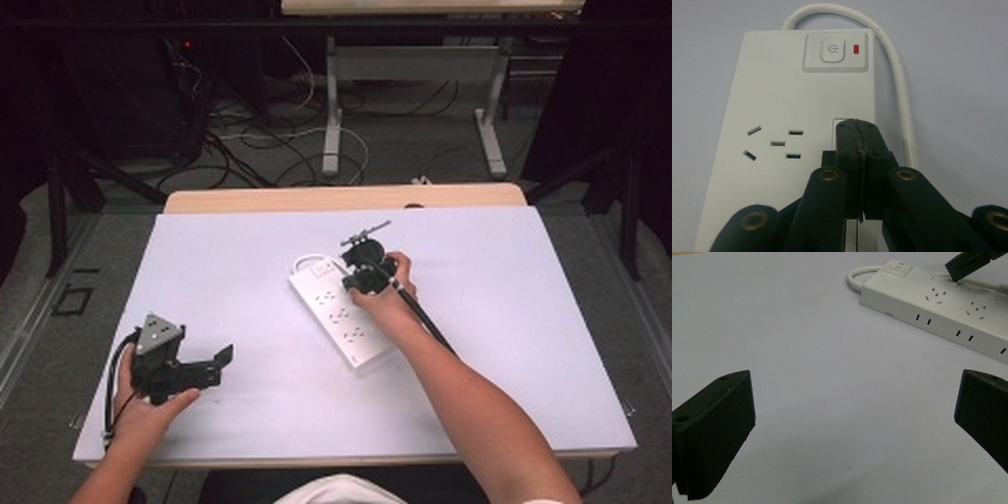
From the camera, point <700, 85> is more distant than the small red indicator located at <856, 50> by 3.2 centimeters.
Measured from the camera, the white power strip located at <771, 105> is 12.8 centimeters away.
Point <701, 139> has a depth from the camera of 15.0 centimeters.
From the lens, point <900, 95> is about 13.7 centimeters away.
